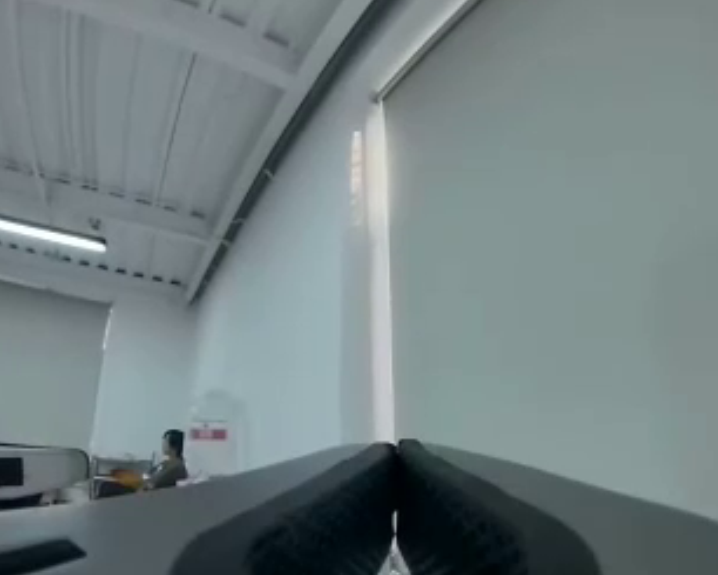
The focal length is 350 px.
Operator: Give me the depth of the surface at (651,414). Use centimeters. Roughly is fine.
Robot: about 48 cm
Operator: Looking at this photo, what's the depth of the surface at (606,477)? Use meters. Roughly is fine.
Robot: about 0.52 m
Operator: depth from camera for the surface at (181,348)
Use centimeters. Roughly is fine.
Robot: about 485 cm
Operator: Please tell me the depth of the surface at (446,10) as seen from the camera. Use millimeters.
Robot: about 1204 mm
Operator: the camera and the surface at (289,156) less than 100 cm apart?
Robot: nope
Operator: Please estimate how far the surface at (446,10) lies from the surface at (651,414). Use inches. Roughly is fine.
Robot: about 62 in
